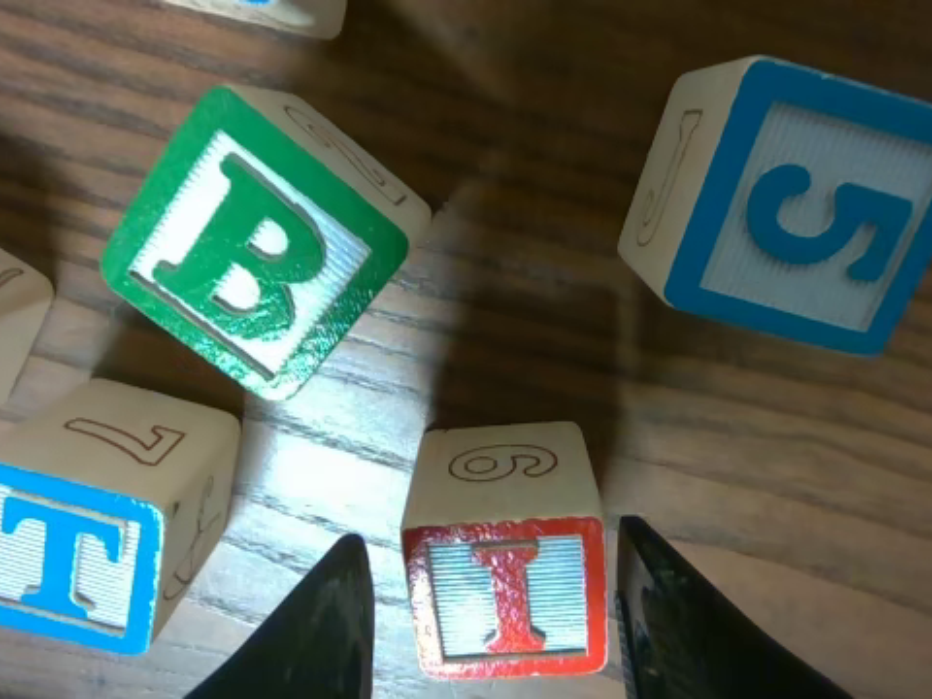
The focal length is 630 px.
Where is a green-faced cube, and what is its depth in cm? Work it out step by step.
Location: (270, 230)
Opposite edges: (161, 161), (362, 310)
Apparent span = √((362 - 161)² + (310 - 161)²) = 250 px
Real span ≈ 3.0 cm
Depth = focal length · real span / apparent span = 630 · 3.0 / 250 = 7.6 cm
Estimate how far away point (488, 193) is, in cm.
10.4
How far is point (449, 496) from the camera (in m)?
0.097
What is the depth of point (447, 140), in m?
0.102
